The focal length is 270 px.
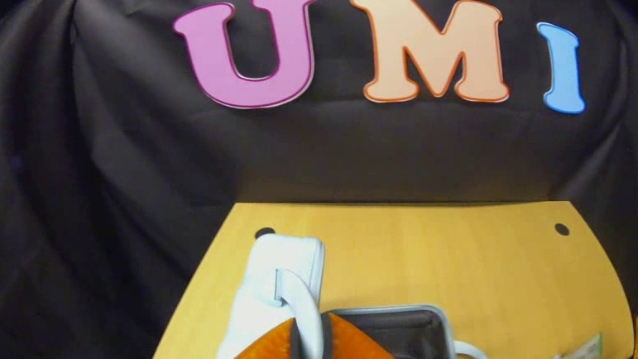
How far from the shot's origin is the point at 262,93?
0.573 metres

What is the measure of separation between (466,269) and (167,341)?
656 mm

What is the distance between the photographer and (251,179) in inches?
29.31

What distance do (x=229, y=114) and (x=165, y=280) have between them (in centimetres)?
72.4

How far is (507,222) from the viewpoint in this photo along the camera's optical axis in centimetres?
57.8

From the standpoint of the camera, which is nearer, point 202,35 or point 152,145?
point 202,35

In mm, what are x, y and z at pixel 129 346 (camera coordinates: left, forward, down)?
(629, 527, 593)

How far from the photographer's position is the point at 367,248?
572 mm

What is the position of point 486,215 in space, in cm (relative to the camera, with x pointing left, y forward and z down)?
(-46.0, 61.5, 9.8)

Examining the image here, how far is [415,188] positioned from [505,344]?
0.506m

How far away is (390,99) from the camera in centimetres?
55.4

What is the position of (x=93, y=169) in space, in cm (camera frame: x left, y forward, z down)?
(68.7, 59.7, -6.0)

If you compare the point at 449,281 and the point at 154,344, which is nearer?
the point at 449,281

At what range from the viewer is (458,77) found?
0.502 metres

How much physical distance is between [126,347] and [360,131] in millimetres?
1031

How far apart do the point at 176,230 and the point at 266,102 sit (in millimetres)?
622

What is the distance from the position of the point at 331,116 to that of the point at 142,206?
692 millimetres

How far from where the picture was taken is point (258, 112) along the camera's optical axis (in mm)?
609

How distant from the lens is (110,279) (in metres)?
0.574

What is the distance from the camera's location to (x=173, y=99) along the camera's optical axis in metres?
0.590
